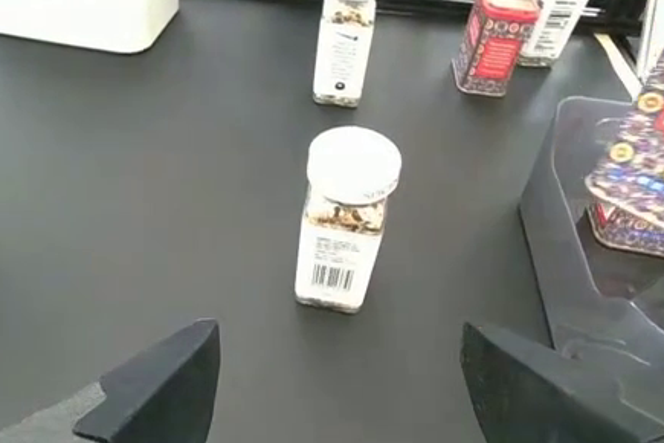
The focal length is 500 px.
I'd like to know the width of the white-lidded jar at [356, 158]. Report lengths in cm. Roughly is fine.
4 cm
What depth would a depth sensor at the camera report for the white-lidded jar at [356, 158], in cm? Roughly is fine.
24 cm
